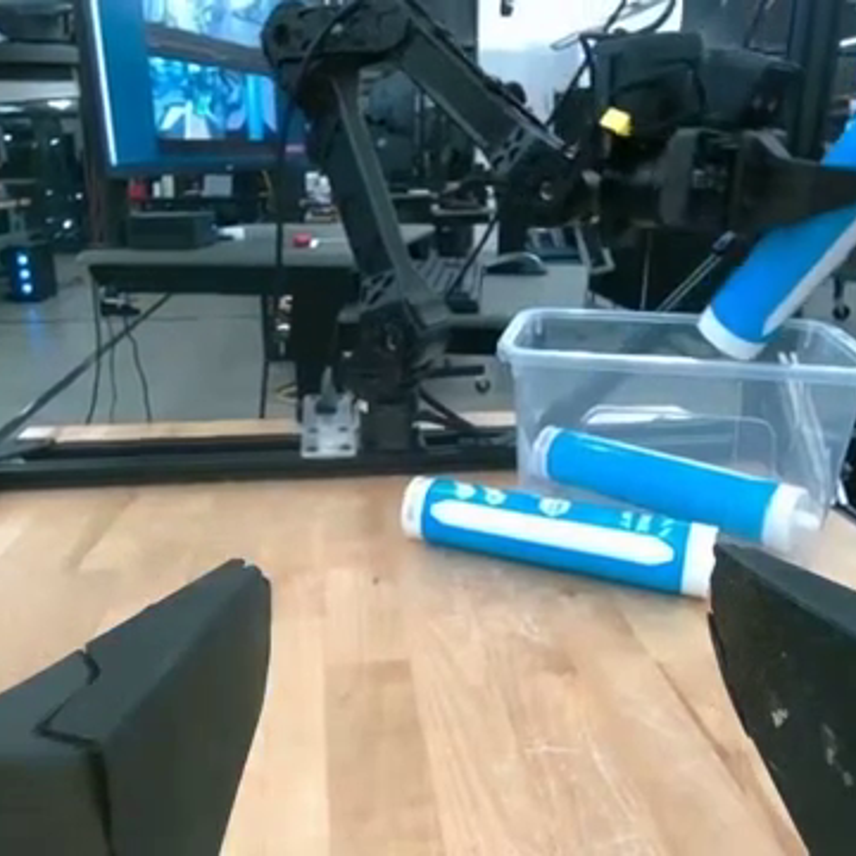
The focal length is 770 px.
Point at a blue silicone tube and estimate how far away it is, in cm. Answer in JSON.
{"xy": [636, 548], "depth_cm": 49.6}
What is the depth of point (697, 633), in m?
0.466
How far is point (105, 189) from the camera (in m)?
1.150
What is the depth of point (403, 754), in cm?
36.8
